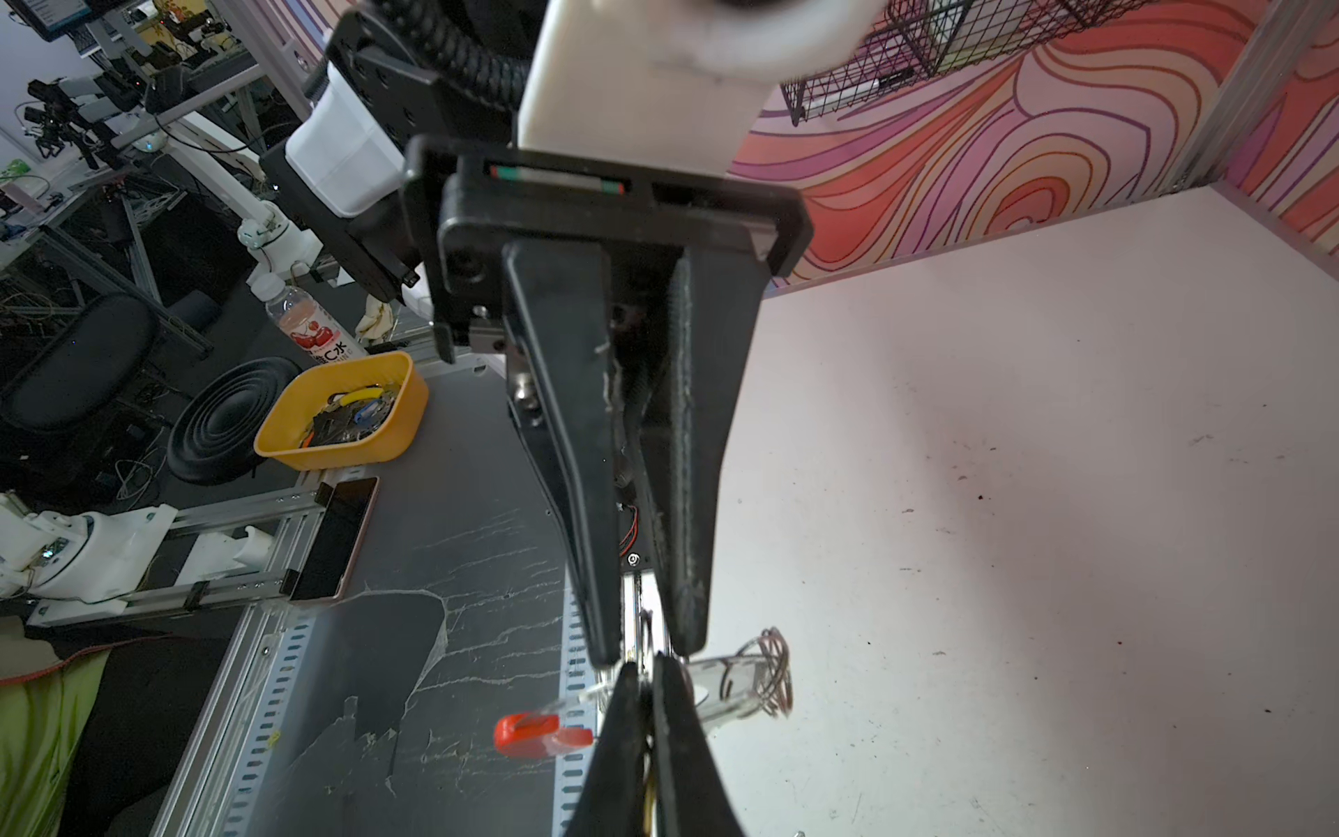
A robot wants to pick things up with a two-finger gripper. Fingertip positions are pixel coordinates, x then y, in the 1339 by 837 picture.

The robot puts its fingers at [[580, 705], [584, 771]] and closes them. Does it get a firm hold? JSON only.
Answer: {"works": true}

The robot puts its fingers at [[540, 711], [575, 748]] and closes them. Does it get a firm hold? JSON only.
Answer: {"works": false, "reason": "finger_hits_object"}

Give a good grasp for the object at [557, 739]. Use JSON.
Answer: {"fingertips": [[554, 761], [560, 699]]}

